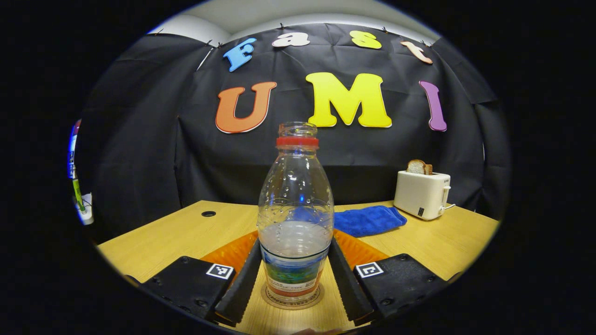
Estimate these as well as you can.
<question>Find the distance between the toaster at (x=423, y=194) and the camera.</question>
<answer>0.321 metres.</answer>
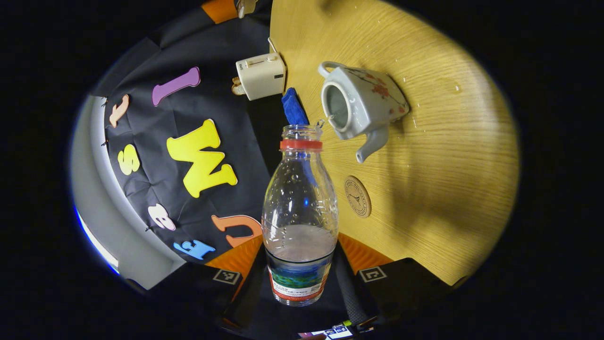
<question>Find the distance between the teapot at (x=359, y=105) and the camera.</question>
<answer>0.089 metres.</answer>
